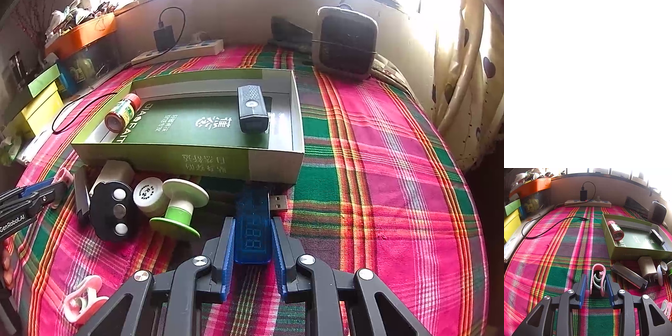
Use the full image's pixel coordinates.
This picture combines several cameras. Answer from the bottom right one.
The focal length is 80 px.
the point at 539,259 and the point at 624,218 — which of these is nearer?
the point at 539,259

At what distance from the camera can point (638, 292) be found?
0.105 metres

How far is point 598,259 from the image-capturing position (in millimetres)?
153

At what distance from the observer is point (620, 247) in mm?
123

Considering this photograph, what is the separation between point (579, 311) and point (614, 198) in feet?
1.924

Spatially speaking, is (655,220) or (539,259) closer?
(539,259)

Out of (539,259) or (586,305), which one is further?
(539,259)

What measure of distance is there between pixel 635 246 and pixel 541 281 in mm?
222

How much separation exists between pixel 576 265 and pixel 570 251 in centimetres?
3.8

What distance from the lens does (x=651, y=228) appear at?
0.231 meters

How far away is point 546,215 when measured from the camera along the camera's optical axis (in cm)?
31.7

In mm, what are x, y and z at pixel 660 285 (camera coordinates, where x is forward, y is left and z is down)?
(95, -140, 65)

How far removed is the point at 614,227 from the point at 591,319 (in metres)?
0.184

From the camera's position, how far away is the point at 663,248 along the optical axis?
17.9cm

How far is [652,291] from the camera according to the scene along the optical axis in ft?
0.329

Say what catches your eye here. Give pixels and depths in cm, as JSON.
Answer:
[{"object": "pink clip", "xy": [598, 278], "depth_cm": 11.5}]

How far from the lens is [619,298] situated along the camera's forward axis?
65 millimetres

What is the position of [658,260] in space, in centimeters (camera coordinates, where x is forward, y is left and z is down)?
(15.0, -18.8, 1.9)
